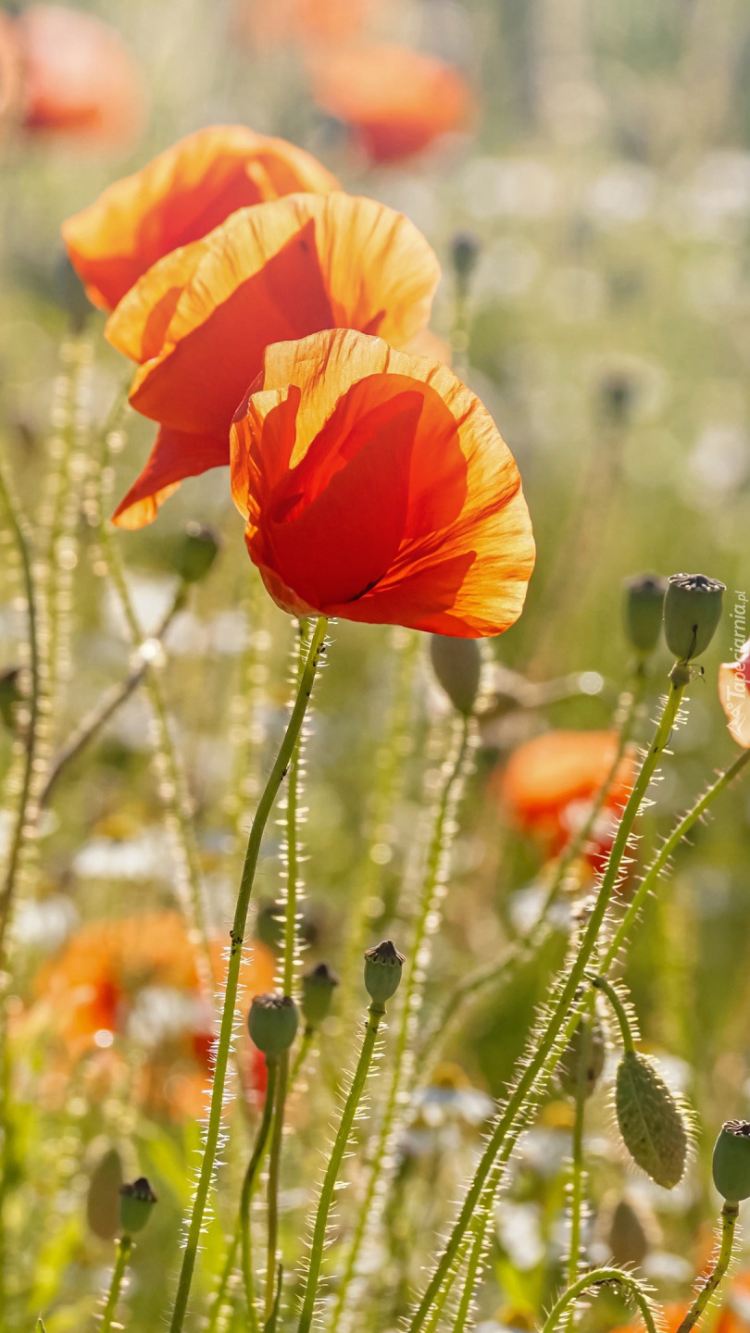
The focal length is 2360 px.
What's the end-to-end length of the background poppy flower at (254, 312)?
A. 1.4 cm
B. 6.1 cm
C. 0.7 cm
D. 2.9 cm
B
